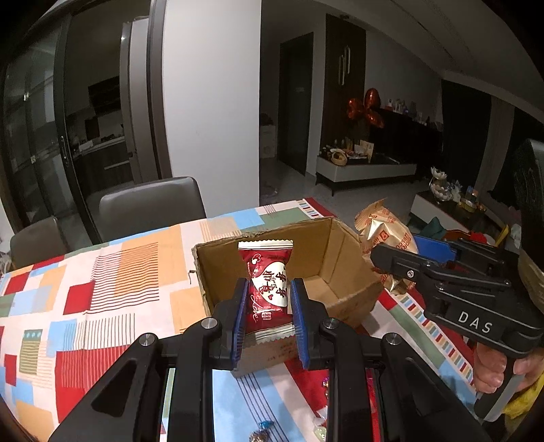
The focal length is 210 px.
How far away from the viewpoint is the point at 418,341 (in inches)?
10.96

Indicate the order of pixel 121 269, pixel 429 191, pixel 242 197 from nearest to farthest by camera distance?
pixel 121 269
pixel 242 197
pixel 429 191

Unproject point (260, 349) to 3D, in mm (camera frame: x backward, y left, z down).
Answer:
(-200, 9, 127)

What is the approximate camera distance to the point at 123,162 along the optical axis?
2.43 metres

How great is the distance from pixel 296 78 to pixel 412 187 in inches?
97.69

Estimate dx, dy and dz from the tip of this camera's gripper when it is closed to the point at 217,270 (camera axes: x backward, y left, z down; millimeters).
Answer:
(-173, 77, 23)

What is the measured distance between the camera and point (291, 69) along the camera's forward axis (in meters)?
2.41

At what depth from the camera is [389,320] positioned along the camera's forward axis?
32.8 centimetres

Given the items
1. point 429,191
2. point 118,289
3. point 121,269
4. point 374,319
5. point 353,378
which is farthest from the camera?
point 429,191

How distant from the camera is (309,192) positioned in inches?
94.86

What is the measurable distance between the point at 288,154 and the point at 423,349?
3284mm

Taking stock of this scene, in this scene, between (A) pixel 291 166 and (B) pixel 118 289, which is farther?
(A) pixel 291 166

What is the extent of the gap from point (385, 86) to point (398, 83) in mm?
383

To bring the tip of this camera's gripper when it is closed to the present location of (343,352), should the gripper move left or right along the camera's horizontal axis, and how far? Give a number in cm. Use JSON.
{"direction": "right", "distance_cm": 2.7}

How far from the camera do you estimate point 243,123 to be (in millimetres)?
1185

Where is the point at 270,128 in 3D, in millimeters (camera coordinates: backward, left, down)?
(-3187, -25, -1718)

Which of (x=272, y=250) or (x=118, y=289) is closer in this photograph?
(x=272, y=250)

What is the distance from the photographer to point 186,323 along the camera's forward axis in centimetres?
32.6

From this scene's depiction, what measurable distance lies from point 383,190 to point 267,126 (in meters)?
2.08

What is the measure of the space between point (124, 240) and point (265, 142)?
3207 mm

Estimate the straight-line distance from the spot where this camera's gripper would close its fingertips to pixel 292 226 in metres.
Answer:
0.19

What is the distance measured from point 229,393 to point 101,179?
3.45 m

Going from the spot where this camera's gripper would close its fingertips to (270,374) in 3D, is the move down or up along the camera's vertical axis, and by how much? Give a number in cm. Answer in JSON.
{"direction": "down", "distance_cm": 18.0}

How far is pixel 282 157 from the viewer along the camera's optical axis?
11.135 feet

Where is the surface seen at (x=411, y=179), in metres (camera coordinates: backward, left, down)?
(-2.957, -2.481, -0.900)

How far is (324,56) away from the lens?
1714 mm

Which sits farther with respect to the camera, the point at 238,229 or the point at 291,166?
the point at 291,166
